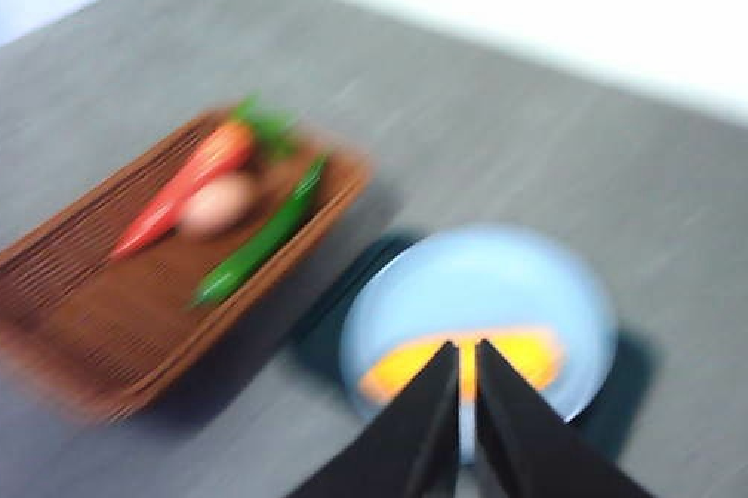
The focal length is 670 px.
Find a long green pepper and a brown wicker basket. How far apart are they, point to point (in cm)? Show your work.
Long green pepper: pixel (239, 267), depth ≈ 52.6 cm
Brown wicker basket: pixel (101, 334), depth ≈ 51.6 cm
Gap across the image ≈ 11.4 cm
Depth gap = 52.6 - 51.6 = 1.0 cm
Distance = √(gap across the image² + depth gap²) = √(11.4² + 1.0²) = 11.4 cm
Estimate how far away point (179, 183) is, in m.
0.586
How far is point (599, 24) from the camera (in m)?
0.782
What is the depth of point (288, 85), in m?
0.789
